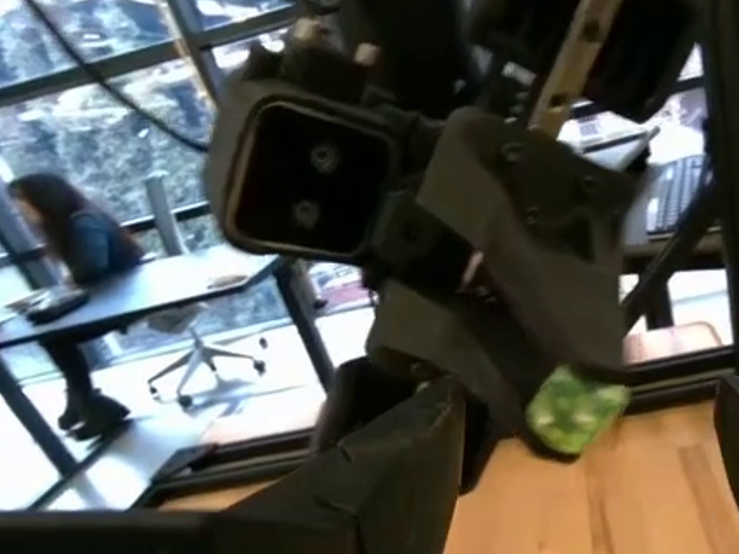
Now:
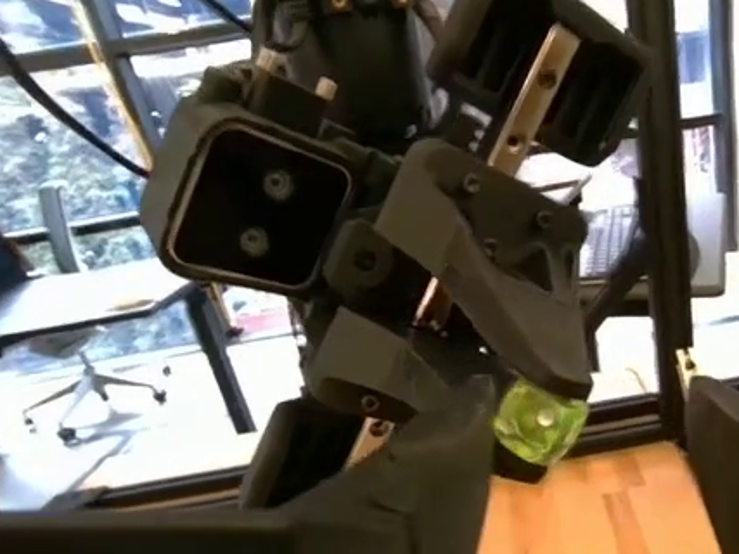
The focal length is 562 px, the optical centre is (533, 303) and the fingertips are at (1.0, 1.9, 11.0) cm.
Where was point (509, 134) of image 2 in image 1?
[553, 93]
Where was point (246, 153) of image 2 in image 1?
[293, 127]
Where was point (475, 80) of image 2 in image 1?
[515, 37]
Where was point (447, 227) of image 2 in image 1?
[486, 201]
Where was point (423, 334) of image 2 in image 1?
[470, 303]
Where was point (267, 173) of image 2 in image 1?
[314, 147]
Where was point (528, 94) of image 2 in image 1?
[571, 49]
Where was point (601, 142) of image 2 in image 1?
[649, 98]
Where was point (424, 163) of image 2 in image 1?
[462, 134]
